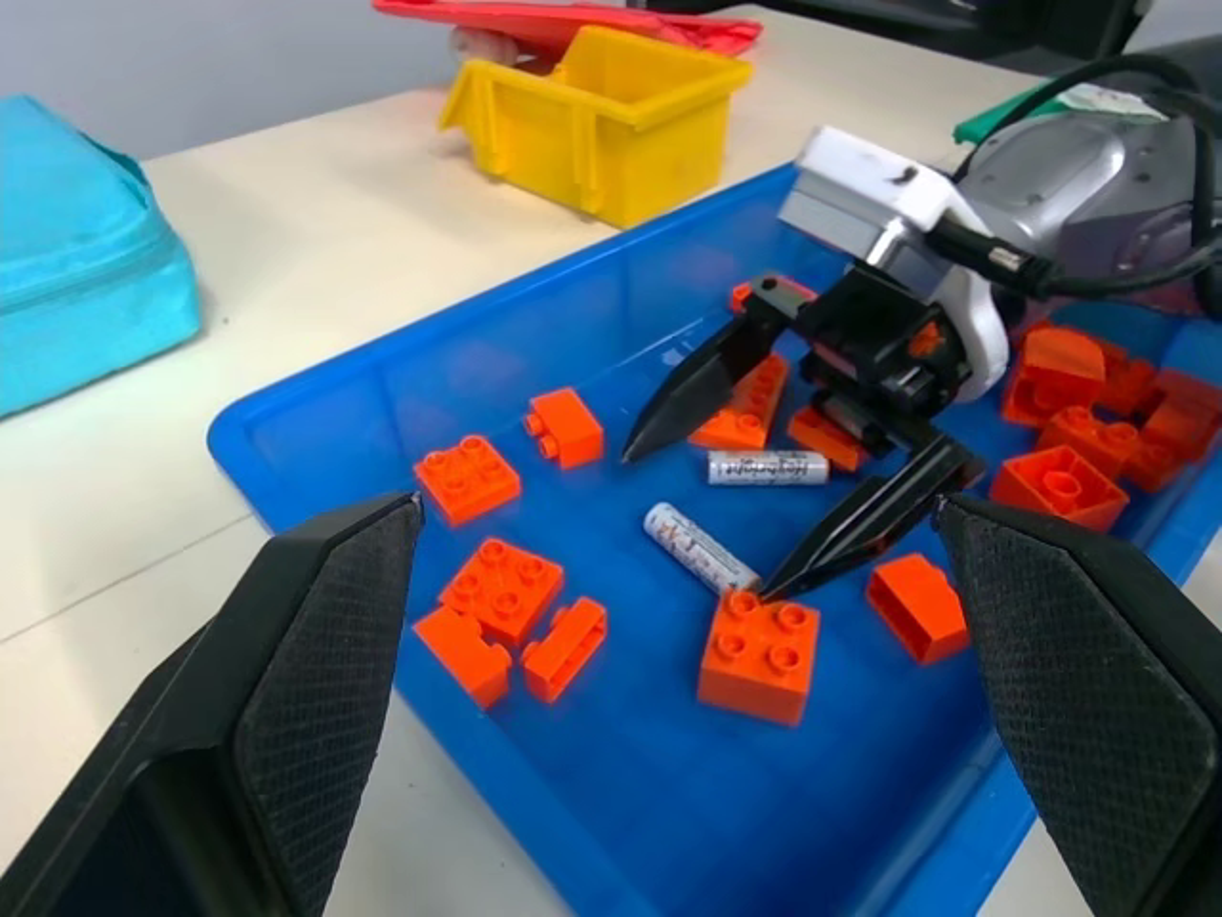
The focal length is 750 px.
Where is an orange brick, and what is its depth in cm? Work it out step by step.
Location: (757, 669)
Endpoints: (746, 714), (773, 604)
Apparent size = √((773 − 746)² + (714 − 604)²) = 113 px
Actual size ≈ 3.4 cm
Depth = focal length × actual size / apparent size = 750 × 3.4 / 113 = 22.6 cm
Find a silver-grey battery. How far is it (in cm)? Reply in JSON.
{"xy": [669, 526], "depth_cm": 26.4}
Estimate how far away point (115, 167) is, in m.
0.362
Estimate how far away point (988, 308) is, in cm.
23.4
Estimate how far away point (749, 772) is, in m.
0.213
